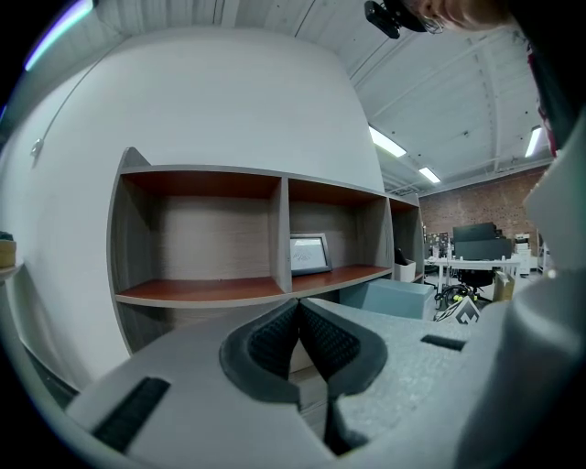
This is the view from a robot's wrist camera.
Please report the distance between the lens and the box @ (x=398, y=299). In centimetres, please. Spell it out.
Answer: twenty-three centimetres
